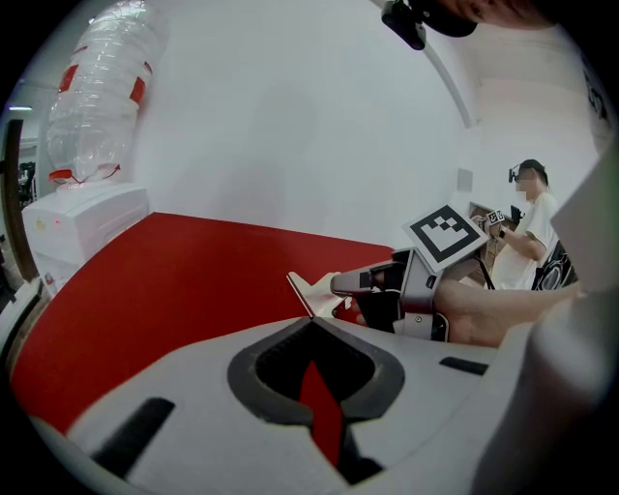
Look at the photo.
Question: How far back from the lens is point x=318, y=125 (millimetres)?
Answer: Approximately 428 mm.

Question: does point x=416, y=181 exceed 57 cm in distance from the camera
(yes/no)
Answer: Yes.

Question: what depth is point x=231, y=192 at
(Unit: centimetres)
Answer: Approximately 43 cm.

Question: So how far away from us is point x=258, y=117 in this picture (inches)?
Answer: Approximately 14 in.

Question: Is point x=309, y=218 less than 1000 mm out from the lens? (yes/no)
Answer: Yes.

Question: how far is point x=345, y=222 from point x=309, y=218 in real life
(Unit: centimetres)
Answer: Approximately 19 cm.

